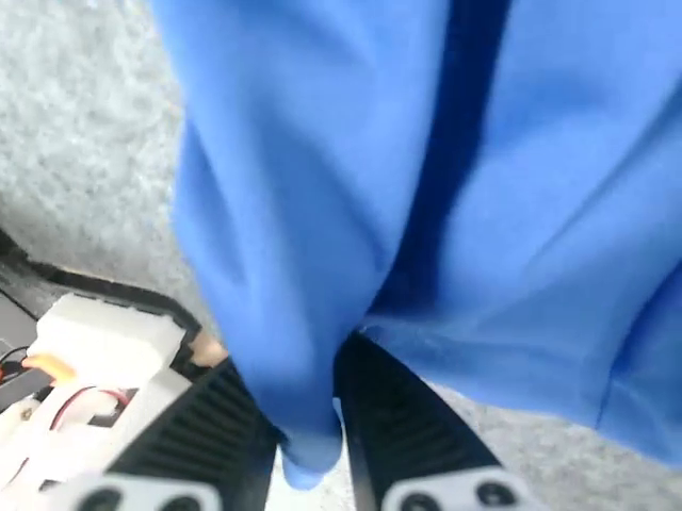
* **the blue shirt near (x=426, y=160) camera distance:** 97 millimeters
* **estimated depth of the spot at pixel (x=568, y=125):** 86 millimeters
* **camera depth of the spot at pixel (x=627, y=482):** 164 millimeters
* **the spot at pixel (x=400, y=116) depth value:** 89 millimeters
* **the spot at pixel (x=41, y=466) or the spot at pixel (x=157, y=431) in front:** the spot at pixel (x=157, y=431)
